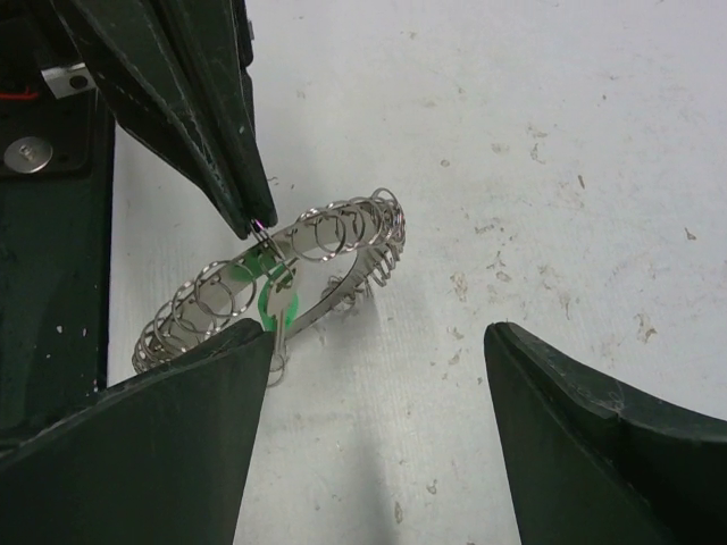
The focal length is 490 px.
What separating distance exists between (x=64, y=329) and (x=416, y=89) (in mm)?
310

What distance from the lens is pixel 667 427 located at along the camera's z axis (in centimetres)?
6.6

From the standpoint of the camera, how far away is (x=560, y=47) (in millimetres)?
441

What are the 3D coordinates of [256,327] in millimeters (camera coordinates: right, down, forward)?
(-30, 16, 142)

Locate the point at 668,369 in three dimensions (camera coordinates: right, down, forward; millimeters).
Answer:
(207, 66, 323)

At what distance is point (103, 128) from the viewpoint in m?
0.363

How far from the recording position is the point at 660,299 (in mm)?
344

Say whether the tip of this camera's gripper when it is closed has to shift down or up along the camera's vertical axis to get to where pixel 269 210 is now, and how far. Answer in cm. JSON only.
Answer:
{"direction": "up", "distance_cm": 3.9}

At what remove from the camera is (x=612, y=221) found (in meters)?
0.368

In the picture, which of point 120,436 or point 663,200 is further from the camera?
point 663,200

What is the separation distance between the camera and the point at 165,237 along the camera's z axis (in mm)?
335

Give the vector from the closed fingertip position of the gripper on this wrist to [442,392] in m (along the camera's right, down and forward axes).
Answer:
(0.046, 0.057, 0.157)

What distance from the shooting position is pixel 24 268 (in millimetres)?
318

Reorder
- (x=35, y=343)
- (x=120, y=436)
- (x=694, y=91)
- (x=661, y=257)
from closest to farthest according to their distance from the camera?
(x=120, y=436)
(x=35, y=343)
(x=661, y=257)
(x=694, y=91)

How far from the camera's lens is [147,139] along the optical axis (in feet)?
0.597

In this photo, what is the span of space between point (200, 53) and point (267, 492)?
0.748ft

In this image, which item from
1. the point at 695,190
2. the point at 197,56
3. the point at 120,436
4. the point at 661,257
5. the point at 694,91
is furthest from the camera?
the point at 694,91

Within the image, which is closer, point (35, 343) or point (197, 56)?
point (197, 56)

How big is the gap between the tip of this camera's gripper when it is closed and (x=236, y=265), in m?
0.062

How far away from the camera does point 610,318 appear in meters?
0.335

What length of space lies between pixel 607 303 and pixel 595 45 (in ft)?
0.852

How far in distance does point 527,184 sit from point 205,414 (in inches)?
13.17

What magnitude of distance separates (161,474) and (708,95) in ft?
1.745

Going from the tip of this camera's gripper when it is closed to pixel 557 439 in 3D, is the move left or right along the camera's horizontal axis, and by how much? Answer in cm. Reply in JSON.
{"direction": "right", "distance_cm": 3.1}

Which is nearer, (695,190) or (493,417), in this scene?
(493,417)

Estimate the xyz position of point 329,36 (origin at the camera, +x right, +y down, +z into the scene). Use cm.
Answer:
(-2.8, -20.2, 42.2)

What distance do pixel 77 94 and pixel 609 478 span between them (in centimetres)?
41.8
